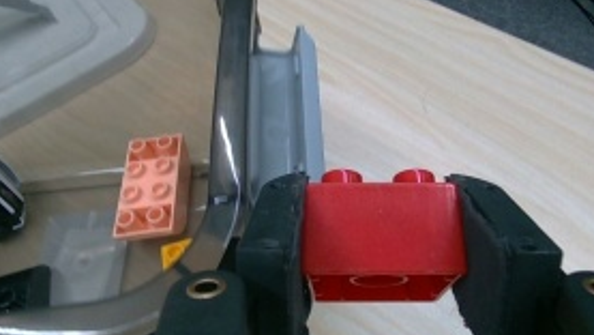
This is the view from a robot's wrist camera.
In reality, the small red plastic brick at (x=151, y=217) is 3.4 cm wide.
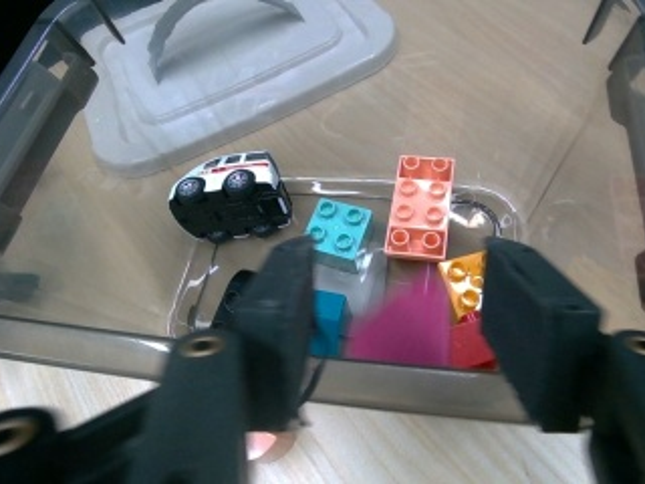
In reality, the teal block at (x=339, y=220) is 3.3 cm wide.
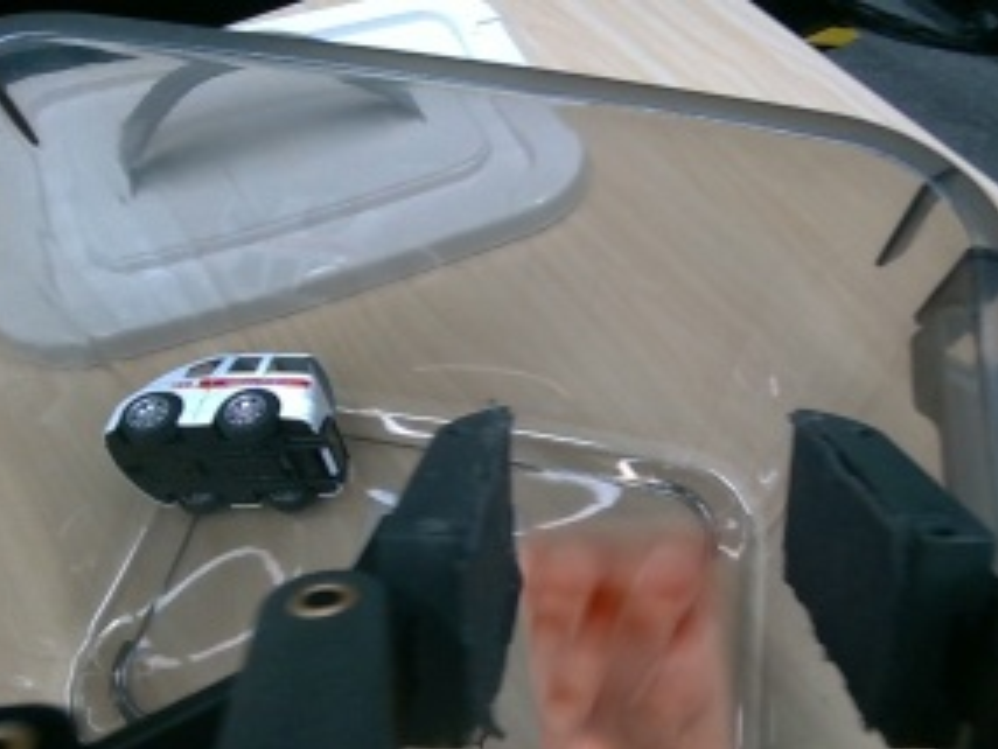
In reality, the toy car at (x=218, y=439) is 6.2 cm wide.
